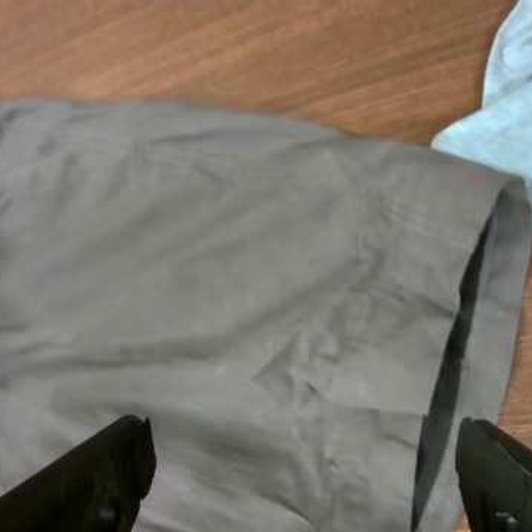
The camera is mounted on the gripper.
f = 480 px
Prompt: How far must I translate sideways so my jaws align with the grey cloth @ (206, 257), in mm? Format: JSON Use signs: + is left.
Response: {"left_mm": 68}

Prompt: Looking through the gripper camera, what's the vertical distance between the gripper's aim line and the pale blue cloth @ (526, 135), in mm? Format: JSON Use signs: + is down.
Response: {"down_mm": -28}

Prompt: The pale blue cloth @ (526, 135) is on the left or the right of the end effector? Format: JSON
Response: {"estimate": "right"}

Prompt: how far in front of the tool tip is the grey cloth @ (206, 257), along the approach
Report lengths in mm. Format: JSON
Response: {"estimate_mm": 226}

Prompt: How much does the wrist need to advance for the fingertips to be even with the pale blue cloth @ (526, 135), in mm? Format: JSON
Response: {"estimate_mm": 192}

